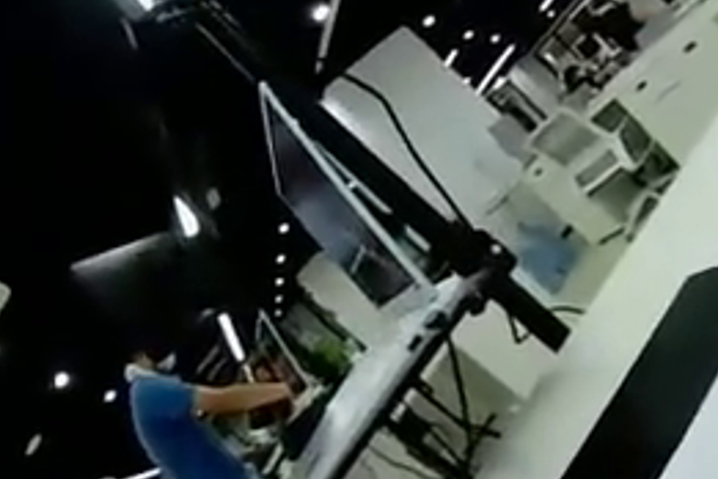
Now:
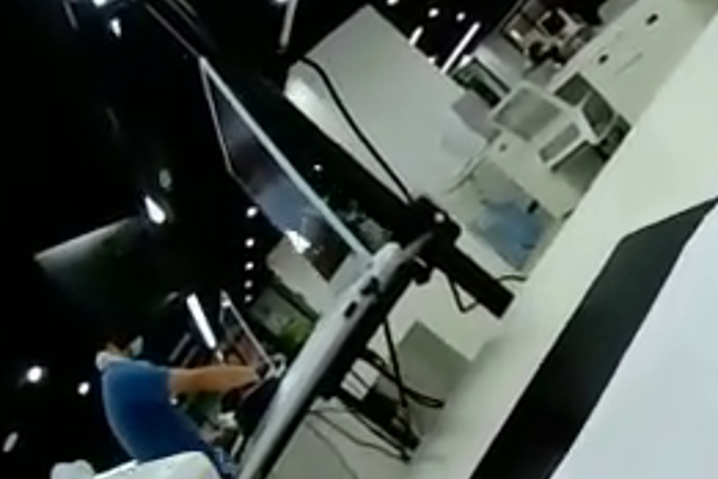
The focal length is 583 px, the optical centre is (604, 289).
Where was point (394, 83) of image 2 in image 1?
[431, 105]
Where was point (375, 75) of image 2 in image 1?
[414, 97]
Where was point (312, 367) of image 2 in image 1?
[373, 397]
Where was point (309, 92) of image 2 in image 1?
[344, 111]
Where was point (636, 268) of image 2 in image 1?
[706, 310]
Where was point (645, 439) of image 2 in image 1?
out of view
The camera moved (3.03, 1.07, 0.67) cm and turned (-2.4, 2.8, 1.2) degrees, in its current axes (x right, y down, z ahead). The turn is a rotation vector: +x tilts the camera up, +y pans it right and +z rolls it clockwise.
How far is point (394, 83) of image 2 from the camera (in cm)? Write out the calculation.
Same point in image 1: (431, 105)
Lens distortion: too large to triangulate
Estimated depth ≈ 429.6 cm
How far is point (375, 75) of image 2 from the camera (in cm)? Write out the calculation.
Same point in image 1: (414, 97)
Lens distortion: too large to triangulate
Estimated depth ≈ 425.5 cm
